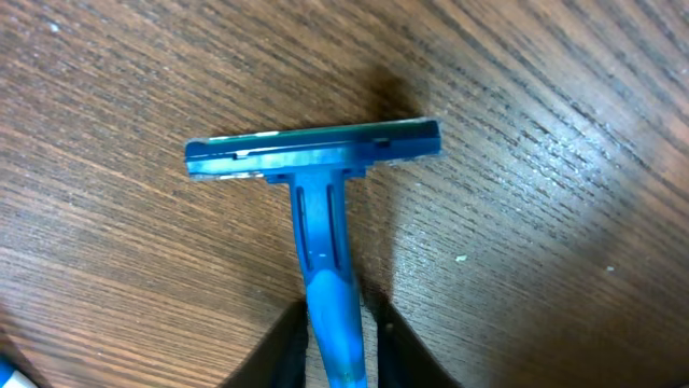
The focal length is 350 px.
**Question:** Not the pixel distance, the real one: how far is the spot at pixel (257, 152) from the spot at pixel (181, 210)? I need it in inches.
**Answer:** 1.0 inches

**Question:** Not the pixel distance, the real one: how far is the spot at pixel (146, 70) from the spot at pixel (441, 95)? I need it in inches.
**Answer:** 2.0 inches

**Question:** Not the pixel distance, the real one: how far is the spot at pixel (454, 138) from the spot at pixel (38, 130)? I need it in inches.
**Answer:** 3.1 inches

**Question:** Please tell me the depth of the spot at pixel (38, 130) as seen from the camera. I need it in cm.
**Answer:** 6.4 centimetres

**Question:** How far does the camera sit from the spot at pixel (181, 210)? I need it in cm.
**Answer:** 7.5 centimetres

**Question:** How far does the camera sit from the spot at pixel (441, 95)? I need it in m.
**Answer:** 0.061 metres

